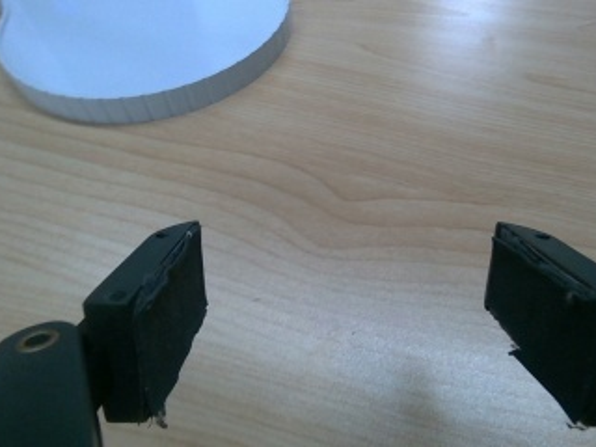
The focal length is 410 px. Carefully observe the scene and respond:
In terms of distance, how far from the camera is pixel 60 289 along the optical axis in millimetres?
156

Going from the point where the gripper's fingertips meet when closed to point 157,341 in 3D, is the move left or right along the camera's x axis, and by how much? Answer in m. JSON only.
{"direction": "left", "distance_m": 0.037}

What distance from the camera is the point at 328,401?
0.423ft

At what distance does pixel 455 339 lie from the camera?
13.8cm

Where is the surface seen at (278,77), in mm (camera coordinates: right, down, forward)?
(-10, -79, 219)

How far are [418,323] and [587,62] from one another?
0.184 m

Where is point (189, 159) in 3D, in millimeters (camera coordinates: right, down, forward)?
(-50, -30, 190)

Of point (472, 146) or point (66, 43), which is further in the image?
point (66, 43)

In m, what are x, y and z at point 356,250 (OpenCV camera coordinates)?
(0.023, 0.011, 0.159)

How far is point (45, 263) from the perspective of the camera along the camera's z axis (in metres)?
0.163

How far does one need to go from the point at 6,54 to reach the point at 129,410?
0.769ft

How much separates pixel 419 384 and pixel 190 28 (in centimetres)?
21.4

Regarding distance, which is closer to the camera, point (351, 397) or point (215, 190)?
point (351, 397)

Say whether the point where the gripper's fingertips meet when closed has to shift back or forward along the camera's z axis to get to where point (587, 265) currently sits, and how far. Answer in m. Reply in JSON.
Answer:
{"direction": "back", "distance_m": 0.040}

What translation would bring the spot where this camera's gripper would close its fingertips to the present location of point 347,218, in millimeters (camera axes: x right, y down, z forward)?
(8, -8, 55)

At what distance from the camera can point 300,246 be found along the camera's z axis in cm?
16.1

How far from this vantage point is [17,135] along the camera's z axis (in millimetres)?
205

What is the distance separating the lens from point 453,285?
148 mm

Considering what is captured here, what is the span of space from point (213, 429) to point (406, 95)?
17.3 centimetres

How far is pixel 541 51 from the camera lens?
222 mm

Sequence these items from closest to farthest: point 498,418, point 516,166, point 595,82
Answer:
point 498,418
point 516,166
point 595,82

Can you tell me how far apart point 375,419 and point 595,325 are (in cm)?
8.0

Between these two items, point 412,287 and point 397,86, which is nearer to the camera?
point 412,287

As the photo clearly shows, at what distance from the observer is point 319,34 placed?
0.240 meters

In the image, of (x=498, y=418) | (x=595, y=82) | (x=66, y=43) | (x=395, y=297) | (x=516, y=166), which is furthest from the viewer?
(x=66, y=43)

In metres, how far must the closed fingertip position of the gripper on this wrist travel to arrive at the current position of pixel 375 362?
0.048

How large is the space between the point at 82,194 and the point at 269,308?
0.332 ft
